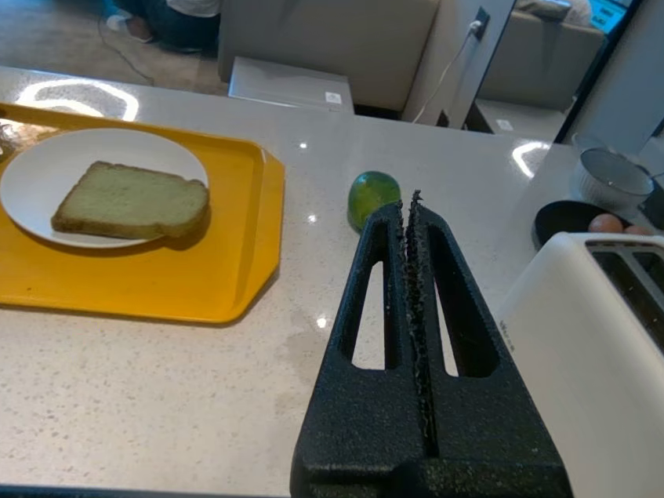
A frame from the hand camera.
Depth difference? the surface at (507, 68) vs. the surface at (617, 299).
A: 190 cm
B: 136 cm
A

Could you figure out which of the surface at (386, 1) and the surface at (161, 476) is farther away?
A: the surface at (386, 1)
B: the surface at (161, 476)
A

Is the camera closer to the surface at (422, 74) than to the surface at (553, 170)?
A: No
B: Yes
A

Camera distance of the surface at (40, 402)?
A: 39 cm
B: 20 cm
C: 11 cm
A

